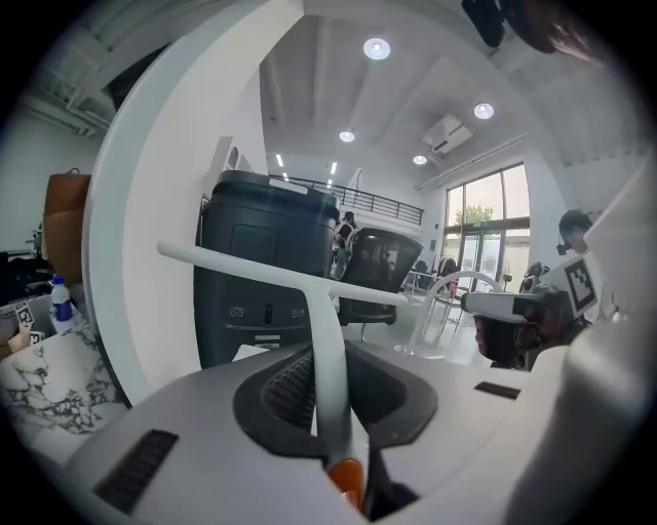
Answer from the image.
Now find how far the spot at (224, 309) is from the spot at (408, 333). I need it in metres. Format: JSON
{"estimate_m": 2.27}

Along the viewing direction, how far away is the spot at (313, 354) (metres)? Format: JSON
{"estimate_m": 0.09}

How far off is the handle at (331, 380) from whoever took this picture (metres)? Format: JSON
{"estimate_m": 0.08}

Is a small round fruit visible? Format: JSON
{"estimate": false}

